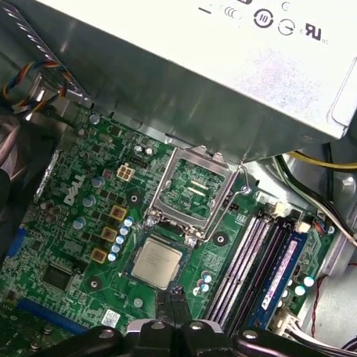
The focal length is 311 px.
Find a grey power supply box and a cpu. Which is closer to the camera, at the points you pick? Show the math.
Grey power supply box: pixel (215, 60), depth: about 10.5 cm
Cpu: pixel (157, 261), depth: about 24.0 cm
Comparison: 10.5 < 24.0
Closer: grey power supply box
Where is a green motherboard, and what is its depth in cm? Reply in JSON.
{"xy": [79, 226], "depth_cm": 23.9}
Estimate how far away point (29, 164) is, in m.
0.188
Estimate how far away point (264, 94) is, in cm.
10.4
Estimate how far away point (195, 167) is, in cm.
24.6
